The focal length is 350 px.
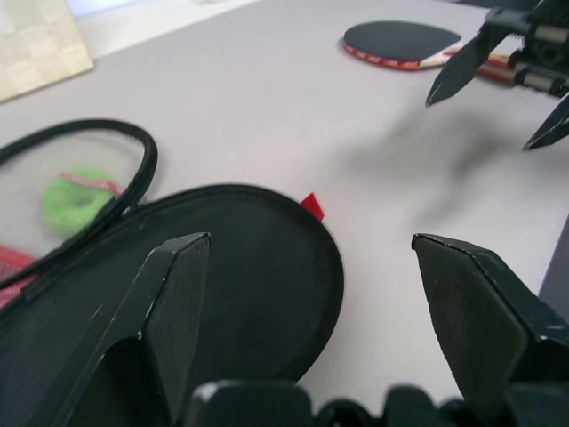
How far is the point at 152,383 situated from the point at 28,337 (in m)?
0.189

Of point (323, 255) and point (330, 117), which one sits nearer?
point (323, 255)

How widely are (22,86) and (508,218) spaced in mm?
517

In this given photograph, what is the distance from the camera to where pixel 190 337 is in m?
0.081

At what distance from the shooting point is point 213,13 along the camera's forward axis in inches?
24.51

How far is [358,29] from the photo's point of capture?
51.8cm

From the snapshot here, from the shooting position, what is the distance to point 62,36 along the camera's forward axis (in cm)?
41.8

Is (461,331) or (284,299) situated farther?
(284,299)

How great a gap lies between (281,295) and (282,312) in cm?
1.1

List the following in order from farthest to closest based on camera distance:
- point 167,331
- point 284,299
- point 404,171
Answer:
point 404,171 > point 284,299 > point 167,331

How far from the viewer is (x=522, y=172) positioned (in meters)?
0.288

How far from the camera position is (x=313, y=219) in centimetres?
24.8

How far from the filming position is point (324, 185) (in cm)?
28.1

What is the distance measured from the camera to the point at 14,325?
0.204 meters

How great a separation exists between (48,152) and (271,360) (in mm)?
298

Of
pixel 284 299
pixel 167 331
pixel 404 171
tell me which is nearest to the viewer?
pixel 167 331

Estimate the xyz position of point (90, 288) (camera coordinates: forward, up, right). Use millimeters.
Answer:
(218, -46, -122)

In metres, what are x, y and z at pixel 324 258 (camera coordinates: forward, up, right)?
(0.227, -0.028, 0.025)

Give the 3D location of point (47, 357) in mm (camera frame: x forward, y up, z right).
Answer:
(191, -78, -130)

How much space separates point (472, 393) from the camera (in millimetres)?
72

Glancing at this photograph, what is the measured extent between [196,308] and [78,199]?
242 mm

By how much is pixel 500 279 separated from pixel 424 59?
0.449 m

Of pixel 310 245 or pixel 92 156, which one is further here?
pixel 92 156
